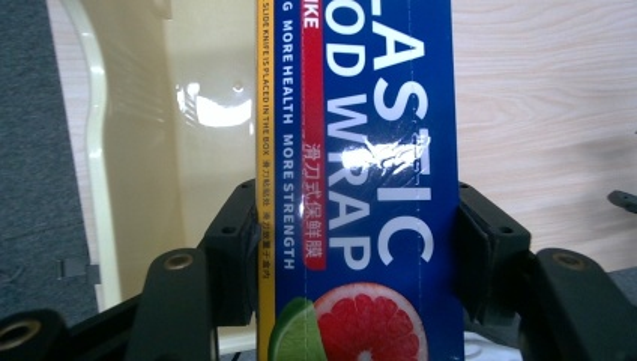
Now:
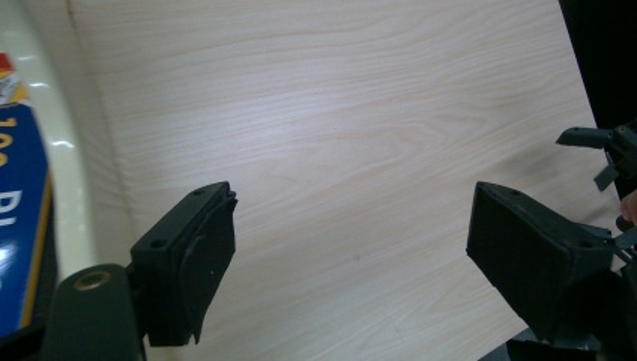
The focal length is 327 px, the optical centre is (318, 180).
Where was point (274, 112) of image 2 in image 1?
hidden
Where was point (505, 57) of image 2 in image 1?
[611, 54]
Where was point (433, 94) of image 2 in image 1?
[535, 76]
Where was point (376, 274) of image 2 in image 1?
hidden
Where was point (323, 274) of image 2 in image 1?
hidden
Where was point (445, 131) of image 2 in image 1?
[537, 109]
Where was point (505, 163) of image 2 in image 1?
[583, 146]
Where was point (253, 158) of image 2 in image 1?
hidden
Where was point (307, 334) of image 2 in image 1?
hidden
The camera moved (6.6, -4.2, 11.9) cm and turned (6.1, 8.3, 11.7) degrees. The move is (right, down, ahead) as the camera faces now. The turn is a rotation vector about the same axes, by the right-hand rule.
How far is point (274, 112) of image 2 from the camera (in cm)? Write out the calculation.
Same point in image 1: hidden, so can't triangulate
Depth by eye ≈ 29.7 cm
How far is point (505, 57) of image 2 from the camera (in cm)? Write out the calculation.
Same point in image 1: (611, 54)
Lens distortion: small
Corrected for the turn = (611, 54) rotated by (-6.1, -8.3, -11.7) degrees = (503, 59)
Parallax in x = 503 - 505 = -2 px, too small to triangulate
Depth by eye ≈ 40.1 cm
